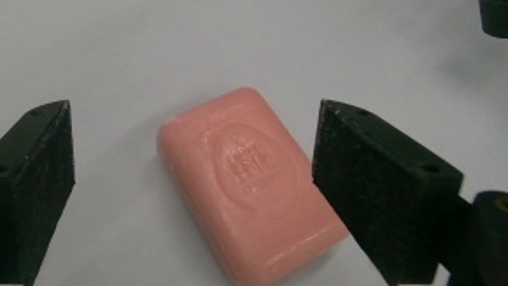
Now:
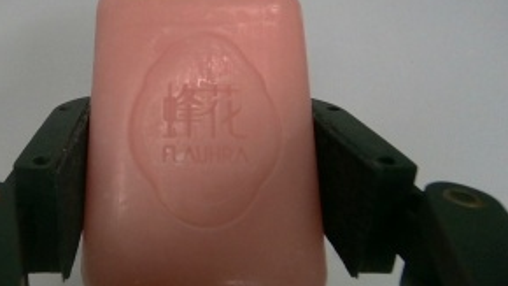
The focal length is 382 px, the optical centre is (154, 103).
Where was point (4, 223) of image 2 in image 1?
on the gripper
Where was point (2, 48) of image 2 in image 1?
out of view
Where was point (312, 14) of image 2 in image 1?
hidden
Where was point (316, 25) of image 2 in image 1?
hidden
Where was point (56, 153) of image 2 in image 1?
on the gripper
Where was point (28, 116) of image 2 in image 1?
out of view
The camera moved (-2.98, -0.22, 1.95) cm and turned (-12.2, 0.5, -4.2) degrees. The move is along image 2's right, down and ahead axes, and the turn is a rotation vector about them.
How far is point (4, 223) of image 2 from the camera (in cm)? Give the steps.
In image 1: it moves with the camera, so can't triangulate
Depth ~ 5.9 cm
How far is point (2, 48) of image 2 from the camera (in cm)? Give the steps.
In image 1: out of view, so can't triangulate
Depth ~ 16.8 cm
